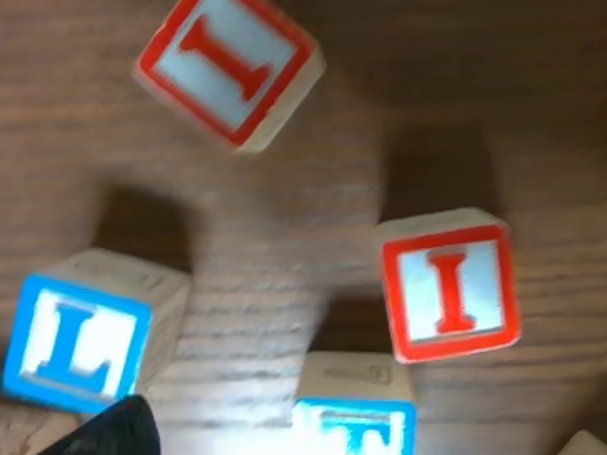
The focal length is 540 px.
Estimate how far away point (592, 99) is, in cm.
15.2
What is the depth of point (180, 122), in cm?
14.8
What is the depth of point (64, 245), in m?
0.15
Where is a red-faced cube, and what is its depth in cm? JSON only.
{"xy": [444, 249], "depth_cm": 12.6}
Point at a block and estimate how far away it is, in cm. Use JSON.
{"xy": [229, 65], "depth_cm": 11.7}
